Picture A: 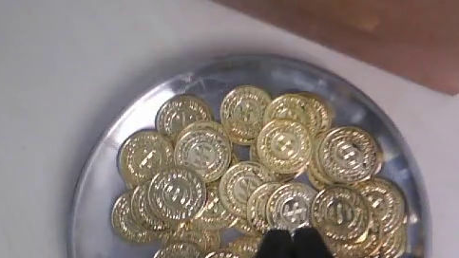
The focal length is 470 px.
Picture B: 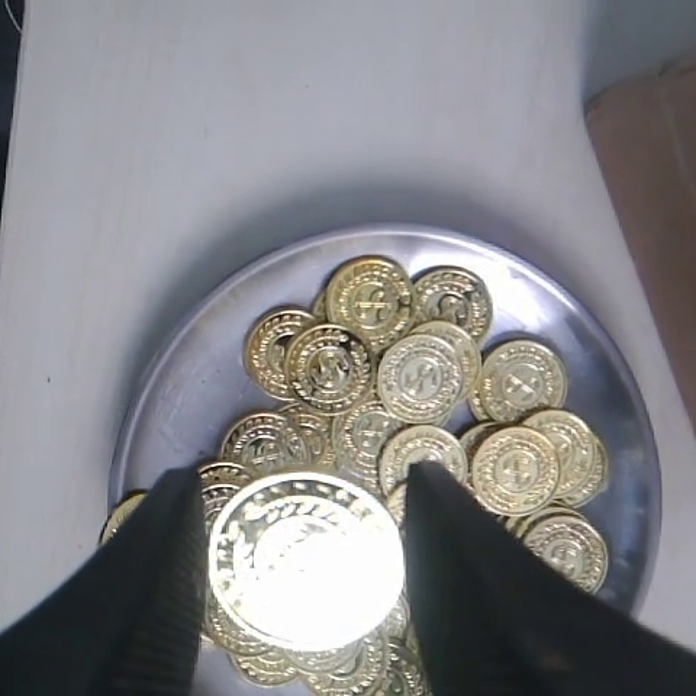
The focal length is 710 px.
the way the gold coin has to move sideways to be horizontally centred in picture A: right.
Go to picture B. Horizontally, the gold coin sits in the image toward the right.
